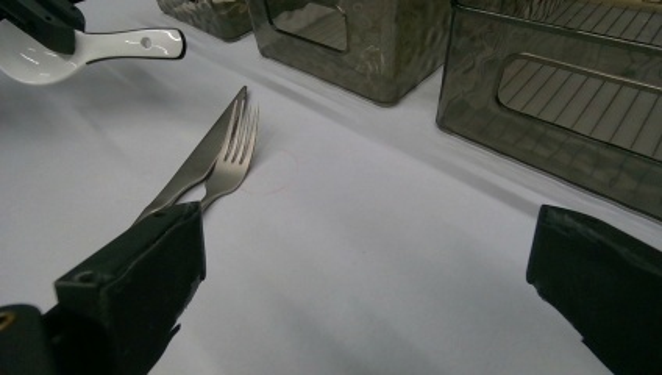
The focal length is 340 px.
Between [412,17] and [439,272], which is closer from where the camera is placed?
[439,272]

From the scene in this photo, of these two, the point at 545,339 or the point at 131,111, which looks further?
the point at 131,111

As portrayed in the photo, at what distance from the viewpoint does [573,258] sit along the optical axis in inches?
2.90

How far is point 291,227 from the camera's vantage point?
0.178 m

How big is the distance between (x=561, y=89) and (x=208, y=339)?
0.860 feet

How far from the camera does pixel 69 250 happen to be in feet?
0.600

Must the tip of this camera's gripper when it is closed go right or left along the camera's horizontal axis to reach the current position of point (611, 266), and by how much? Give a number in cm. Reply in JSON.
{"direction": "right", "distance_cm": 4.6}

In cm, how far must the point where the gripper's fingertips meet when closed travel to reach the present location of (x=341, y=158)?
9.9

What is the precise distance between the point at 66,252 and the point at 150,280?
166 mm

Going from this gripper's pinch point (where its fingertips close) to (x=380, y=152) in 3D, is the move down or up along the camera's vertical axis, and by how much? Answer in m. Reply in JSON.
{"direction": "up", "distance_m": 0.028}

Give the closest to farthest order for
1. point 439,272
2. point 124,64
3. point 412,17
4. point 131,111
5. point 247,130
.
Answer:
point 439,272
point 412,17
point 247,130
point 131,111
point 124,64

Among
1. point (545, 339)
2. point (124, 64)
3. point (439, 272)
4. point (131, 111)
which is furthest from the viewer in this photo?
point (124, 64)

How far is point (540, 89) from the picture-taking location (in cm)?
23.2

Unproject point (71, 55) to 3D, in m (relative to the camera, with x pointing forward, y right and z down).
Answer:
(0.219, -0.169, -0.086)

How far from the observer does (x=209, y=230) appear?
0.182 meters

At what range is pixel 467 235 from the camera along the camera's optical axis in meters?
0.163

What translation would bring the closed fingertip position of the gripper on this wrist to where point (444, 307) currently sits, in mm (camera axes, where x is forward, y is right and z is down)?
(30, 39, 44)

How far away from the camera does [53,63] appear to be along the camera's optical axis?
0.221 metres

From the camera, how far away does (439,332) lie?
136 mm

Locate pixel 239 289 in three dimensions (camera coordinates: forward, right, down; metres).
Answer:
(0.157, -0.042, 0.047)

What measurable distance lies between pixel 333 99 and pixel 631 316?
0.215 metres

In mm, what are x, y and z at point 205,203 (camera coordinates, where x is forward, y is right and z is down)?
(193, -71, 9)

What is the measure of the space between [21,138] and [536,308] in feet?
1.172

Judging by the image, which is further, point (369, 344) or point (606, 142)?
point (606, 142)

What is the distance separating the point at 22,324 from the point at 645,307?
102 millimetres

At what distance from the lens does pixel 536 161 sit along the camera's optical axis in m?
0.186

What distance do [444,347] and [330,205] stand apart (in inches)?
3.44
